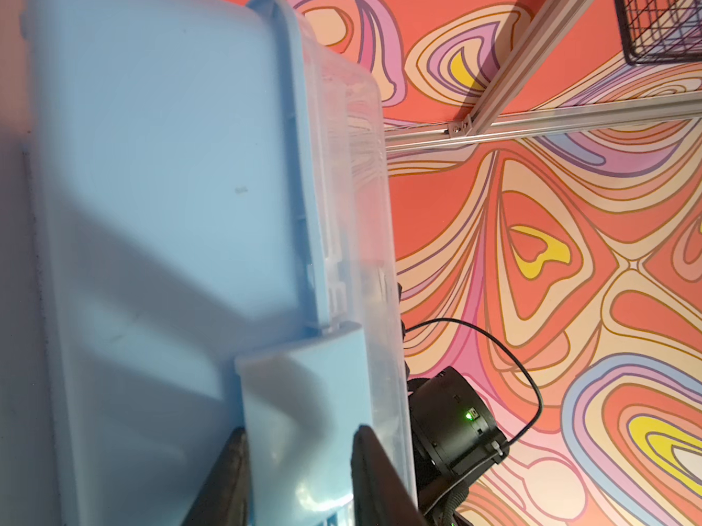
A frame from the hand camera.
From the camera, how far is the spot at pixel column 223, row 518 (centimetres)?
approximately 6.6 cm
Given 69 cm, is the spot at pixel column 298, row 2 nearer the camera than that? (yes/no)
yes
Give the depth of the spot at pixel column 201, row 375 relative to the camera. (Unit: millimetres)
approximately 86 mm
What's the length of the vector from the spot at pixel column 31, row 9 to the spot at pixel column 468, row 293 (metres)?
approximately 0.670 m
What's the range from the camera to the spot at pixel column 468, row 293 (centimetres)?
approximately 67.0 cm
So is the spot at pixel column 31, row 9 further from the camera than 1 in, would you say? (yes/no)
yes
